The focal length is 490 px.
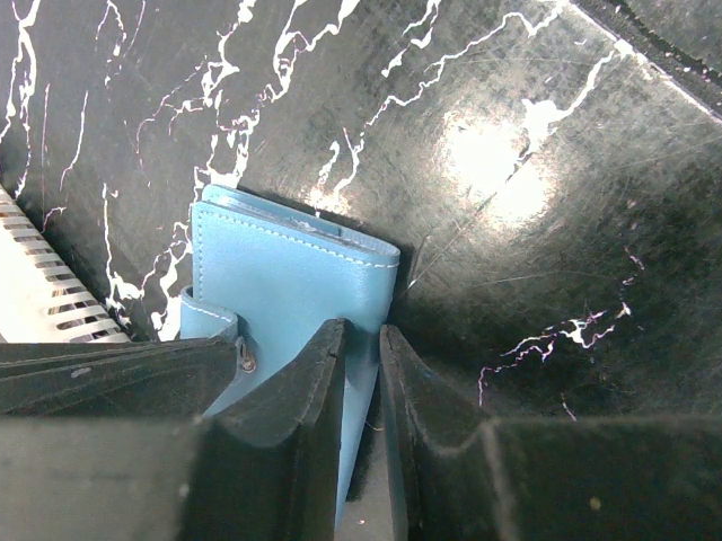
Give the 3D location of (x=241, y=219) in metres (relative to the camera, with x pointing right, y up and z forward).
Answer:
(-0.038, 0.016, 0.155)

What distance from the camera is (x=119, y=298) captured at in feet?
0.747

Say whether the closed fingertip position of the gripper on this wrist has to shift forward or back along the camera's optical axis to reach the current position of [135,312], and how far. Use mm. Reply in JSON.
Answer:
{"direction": "forward", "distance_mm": 74}

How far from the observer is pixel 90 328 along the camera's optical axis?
21.8 cm

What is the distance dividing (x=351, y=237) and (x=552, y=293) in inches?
2.35

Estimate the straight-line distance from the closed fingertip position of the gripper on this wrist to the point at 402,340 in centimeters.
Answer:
2.8

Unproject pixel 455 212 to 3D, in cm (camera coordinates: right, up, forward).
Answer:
(2.6, 1.6, 13.4)

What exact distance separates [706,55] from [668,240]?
1.64 inches

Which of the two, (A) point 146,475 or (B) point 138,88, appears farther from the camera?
(B) point 138,88

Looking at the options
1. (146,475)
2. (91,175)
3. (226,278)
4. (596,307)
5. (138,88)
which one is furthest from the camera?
(91,175)

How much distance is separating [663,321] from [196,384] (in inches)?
5.11

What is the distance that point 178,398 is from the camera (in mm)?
147

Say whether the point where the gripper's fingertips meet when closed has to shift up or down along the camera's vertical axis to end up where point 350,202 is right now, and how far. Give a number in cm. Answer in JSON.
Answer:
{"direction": "up", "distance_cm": 4.0}

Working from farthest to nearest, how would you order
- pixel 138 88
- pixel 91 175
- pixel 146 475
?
1. pixel 91 175
2. pixel 138 88
3. pixel 146 475

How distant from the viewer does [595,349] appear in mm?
121

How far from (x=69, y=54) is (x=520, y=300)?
0.695 ft

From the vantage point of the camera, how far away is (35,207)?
251 millimetres

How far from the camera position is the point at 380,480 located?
168mm

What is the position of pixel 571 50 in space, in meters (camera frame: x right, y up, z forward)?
(0.049, 0.051, 0.111)

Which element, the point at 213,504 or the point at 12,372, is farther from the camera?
the point at 12,372

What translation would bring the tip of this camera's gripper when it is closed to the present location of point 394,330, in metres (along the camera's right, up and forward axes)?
(0.009, 0.003, -0.016)

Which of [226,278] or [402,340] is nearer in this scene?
[402,340]

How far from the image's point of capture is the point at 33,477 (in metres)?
0.031

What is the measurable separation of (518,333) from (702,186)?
0.179 feet

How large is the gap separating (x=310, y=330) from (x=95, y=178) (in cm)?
13.5

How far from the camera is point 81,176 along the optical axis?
224 mm

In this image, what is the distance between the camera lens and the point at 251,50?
6.26 inches
